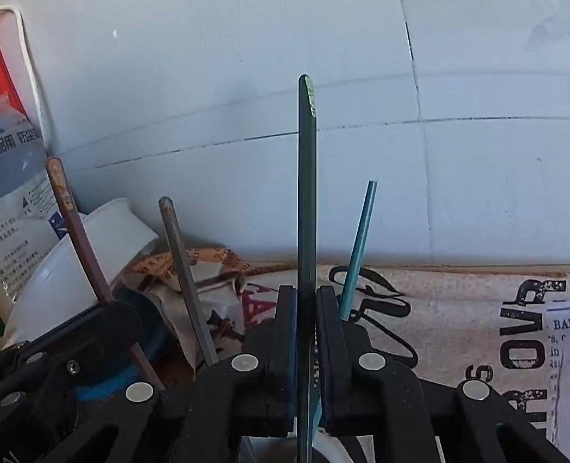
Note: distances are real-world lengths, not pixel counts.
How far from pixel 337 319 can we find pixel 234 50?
17.7 centimetres

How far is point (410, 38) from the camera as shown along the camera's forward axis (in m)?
0.15

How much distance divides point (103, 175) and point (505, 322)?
1.391ft

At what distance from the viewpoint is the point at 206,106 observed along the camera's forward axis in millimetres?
229

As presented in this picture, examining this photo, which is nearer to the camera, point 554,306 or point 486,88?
point 486,88

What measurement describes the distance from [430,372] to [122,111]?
0.34 m

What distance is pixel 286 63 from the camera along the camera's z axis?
187 millimetres

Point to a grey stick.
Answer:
(185, 274)

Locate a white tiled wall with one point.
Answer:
(201, 19)

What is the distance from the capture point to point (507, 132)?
6.43 inches

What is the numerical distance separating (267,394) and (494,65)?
0.620ft

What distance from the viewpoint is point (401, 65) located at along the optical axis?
16.4 centimetres

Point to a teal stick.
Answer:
(359,247)

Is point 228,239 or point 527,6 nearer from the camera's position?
point 527,6

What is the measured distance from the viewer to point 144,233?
0.881 ft

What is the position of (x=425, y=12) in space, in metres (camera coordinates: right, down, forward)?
(0.074, -0.115, 0.138)

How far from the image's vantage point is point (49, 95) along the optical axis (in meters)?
0.28

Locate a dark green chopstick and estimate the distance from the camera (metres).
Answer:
[307,192], 0.124 metres

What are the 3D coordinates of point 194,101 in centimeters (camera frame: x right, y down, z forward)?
(-6.8, -9.5, 22.9)

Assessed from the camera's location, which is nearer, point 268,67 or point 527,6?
point 527,6

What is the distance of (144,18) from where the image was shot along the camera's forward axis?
0.627 feet
